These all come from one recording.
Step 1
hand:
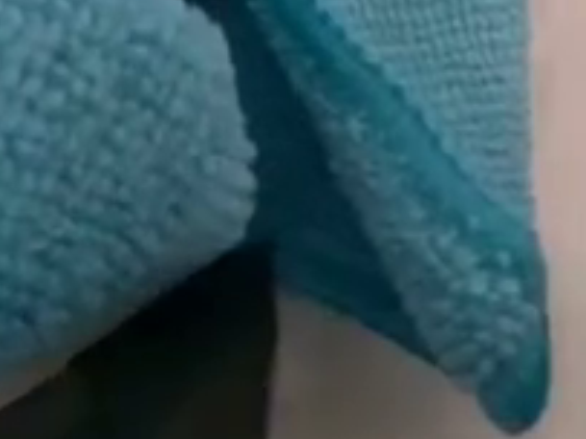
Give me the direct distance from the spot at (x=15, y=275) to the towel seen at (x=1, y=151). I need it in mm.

9 mm.

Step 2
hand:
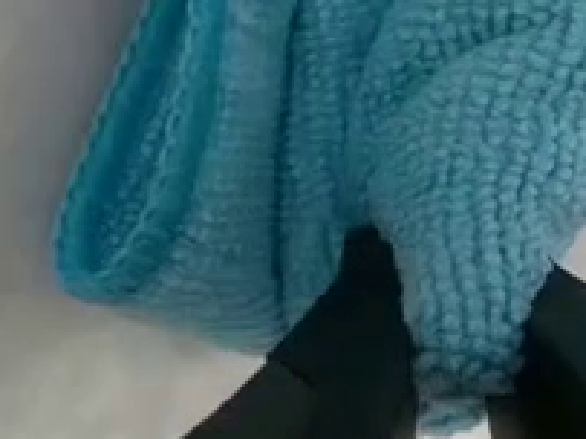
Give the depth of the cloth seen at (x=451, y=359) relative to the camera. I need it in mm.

85 mm.

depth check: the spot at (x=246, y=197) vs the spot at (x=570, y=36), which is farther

The spot at (x=246, y=197).

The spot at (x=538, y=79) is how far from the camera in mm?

93 mm.

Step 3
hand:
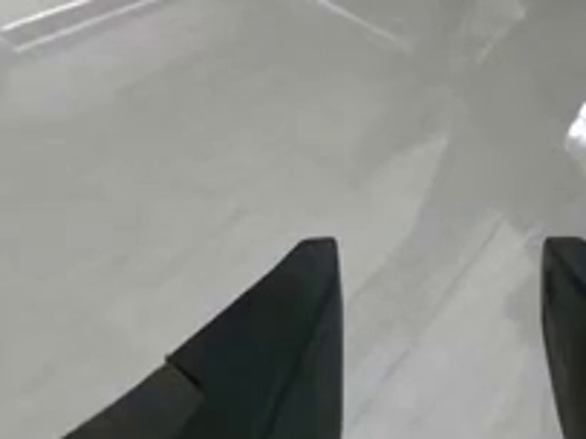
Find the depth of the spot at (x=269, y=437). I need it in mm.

66 mm.

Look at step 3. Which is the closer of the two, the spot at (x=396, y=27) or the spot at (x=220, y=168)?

The spot at (x=220, y=168).

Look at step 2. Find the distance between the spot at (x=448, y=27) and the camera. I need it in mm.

99 mm.

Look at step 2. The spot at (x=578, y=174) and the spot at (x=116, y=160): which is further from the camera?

The spot at (x=116, y=160).

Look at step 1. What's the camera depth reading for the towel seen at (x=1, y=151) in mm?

65 mm.

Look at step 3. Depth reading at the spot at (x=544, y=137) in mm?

502 mm.

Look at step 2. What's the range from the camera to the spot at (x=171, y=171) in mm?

111 mm.

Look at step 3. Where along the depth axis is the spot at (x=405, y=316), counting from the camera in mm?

357 mm.

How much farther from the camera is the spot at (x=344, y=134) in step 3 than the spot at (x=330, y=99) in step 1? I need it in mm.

362 mm.

